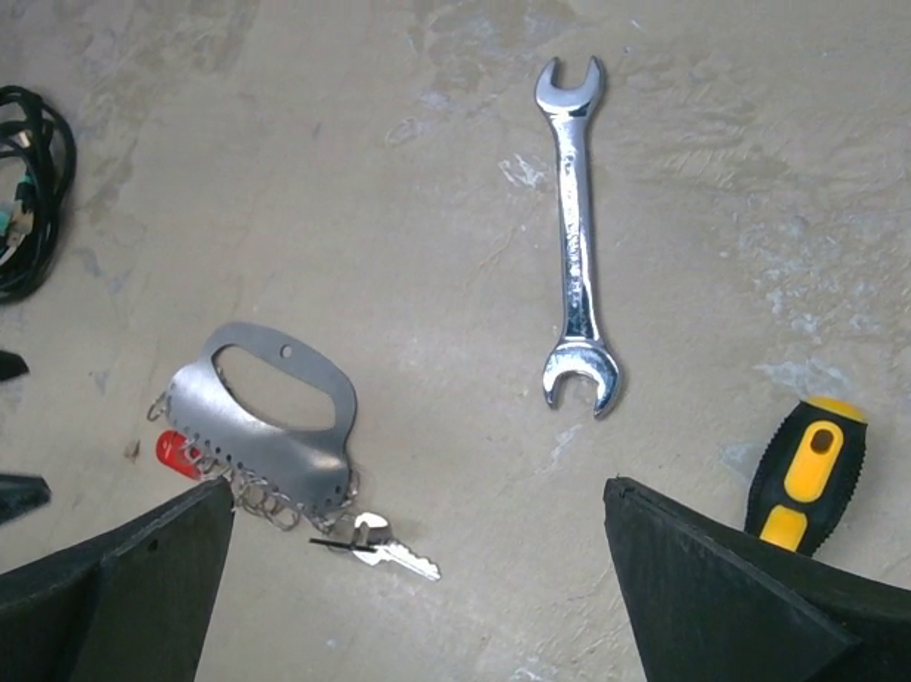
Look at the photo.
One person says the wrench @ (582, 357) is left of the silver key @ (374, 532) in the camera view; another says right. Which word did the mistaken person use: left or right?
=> Left.
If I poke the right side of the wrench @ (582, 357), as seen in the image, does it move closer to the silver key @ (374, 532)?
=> Yes.
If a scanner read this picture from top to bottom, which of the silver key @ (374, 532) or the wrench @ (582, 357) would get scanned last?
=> The silver key.
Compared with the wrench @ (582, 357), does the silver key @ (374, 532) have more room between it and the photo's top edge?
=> Yes.
